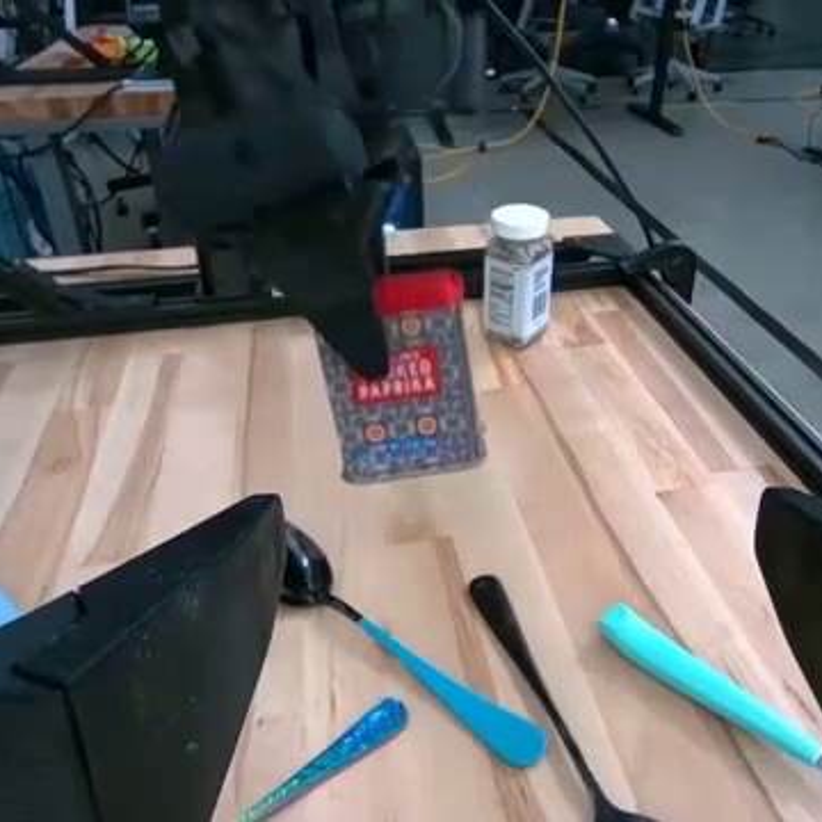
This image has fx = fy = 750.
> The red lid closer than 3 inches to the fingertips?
No
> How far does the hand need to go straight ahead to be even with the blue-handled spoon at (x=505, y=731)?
Around 6.4 inches
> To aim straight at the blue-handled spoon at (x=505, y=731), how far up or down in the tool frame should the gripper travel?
Down 7.7 inches
